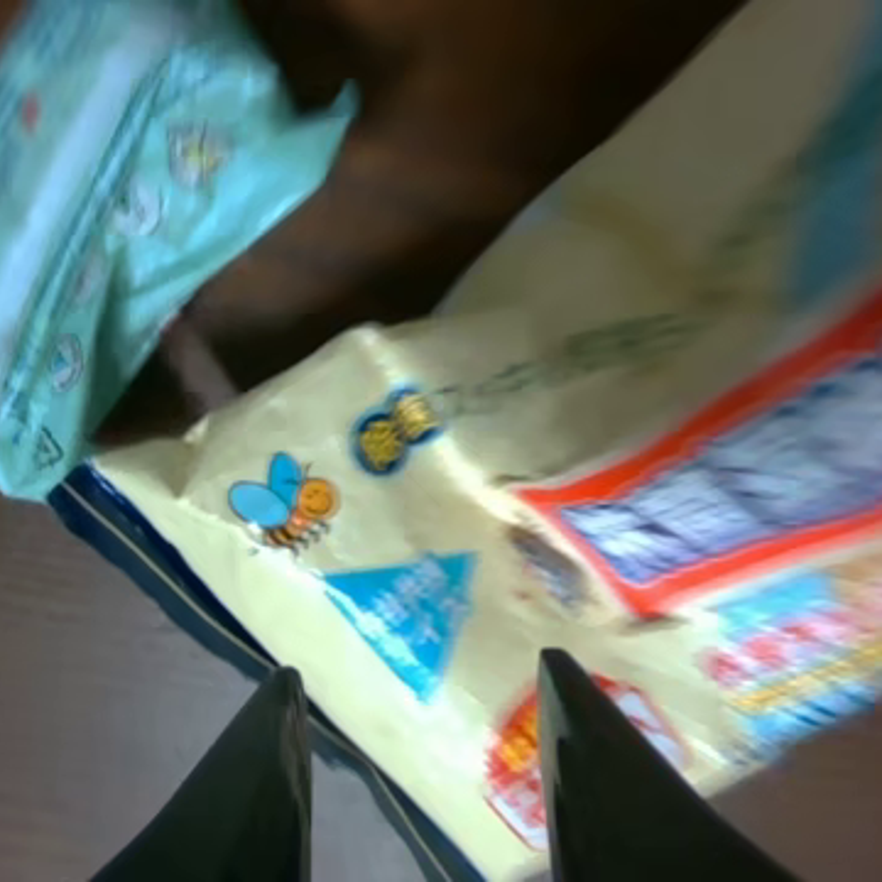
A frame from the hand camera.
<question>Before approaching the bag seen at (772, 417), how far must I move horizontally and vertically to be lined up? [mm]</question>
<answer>Translate 57 mm right and 24 mm up.</answer>
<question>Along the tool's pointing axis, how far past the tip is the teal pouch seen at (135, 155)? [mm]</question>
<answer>That'd be 78 mm.</answer>
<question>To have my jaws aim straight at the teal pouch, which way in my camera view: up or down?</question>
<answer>Head up to aim at the teal pouch.</answer>
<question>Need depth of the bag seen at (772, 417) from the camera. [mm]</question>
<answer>The camera is 121 mm from the bag seen at (772, 417).</answer>
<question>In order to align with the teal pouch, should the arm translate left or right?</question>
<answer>Going by the photo, left.</answer>
